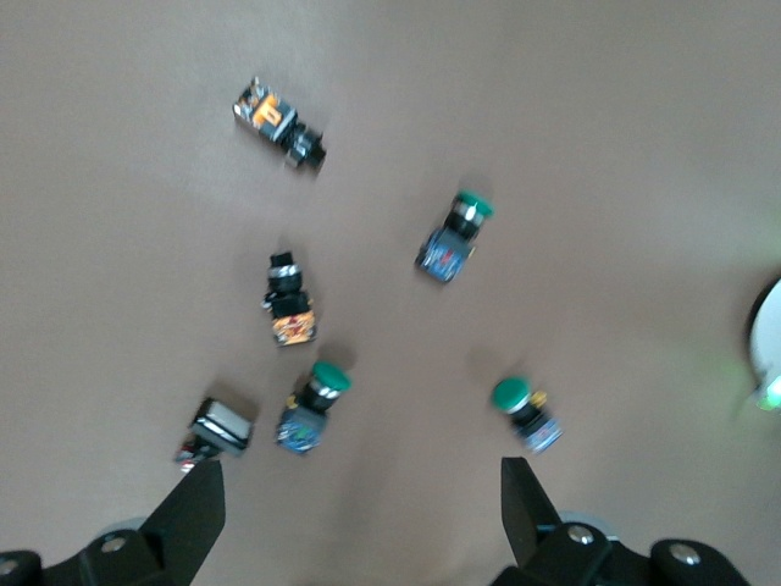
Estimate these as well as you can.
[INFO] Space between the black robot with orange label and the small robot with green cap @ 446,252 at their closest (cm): 11 cm
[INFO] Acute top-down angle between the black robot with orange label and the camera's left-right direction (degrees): 39°
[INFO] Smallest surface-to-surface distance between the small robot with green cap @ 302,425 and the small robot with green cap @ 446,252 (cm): 11 cm
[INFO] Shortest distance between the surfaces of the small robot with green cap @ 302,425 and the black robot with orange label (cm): 16 cm
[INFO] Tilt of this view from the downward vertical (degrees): 17°
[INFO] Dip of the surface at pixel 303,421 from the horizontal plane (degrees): 7°
